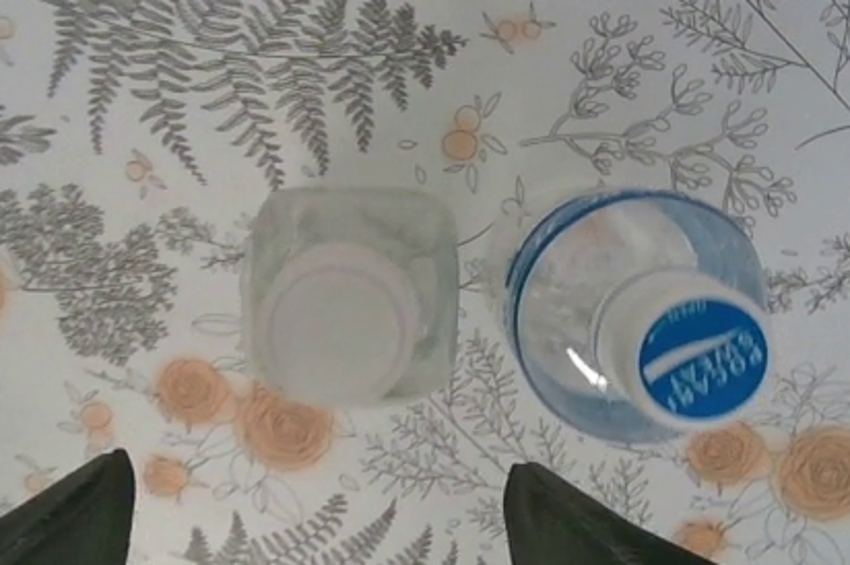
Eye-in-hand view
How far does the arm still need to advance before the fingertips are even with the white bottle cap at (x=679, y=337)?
Approximately 25 millimetres.

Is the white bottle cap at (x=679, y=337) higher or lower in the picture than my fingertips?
Higher.

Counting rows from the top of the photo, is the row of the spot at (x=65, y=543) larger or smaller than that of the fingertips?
Larger.

